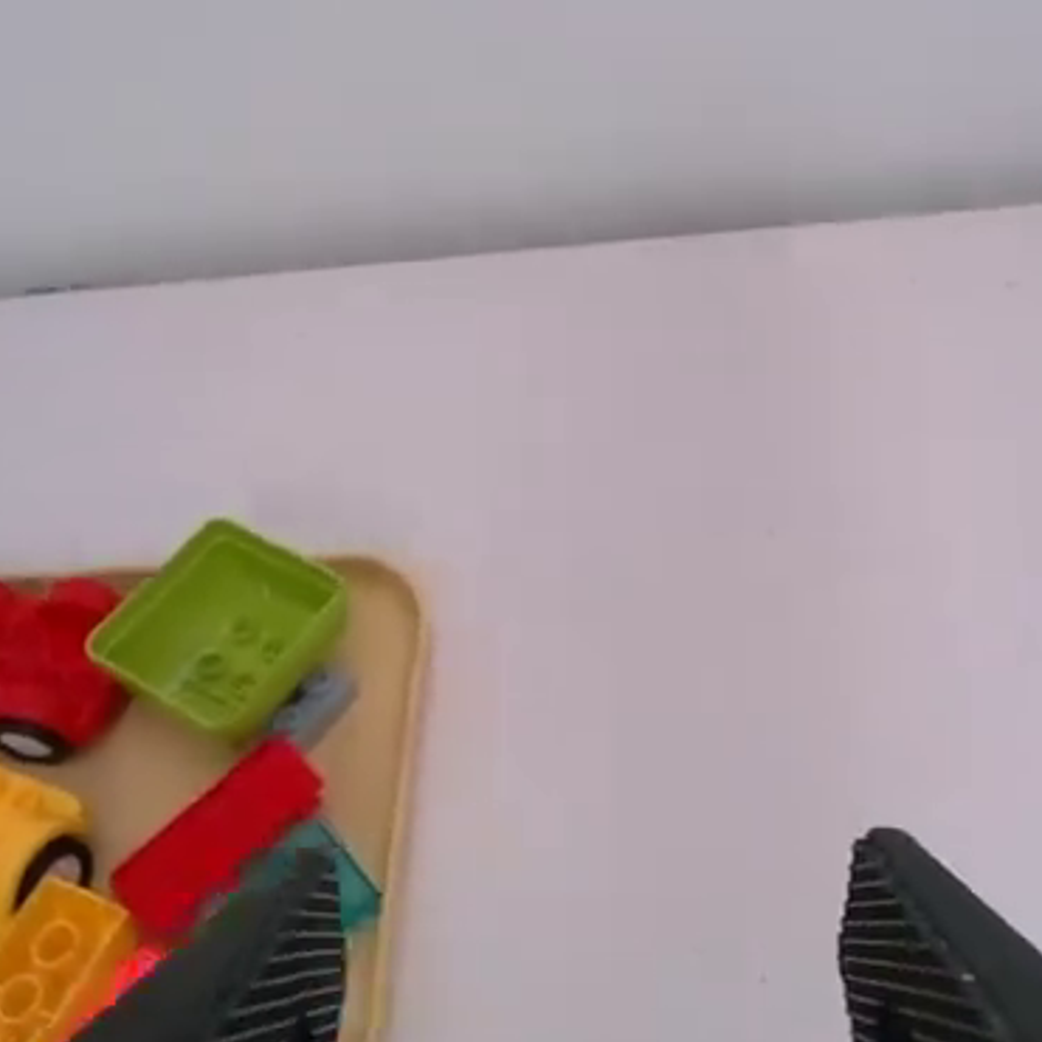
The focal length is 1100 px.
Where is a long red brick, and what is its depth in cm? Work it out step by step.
Position in the image: (221, 840)
Endpoints: (189, 809), (242, 868)
Apparent size = √((242 - 189)² + (868 - 809)²) = 79 px
Real size ≈ 2.3 cm
Depth = focal length × real size / apparent size = 1100 × 2.3 / 79 = 32.0 cm
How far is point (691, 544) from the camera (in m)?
0.413
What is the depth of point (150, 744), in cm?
38.0
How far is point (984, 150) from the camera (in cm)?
52.4
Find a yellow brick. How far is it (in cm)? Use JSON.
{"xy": [26, 998], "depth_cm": 30.7}
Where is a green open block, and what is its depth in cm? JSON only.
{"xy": [223, 623], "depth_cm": 37.3}
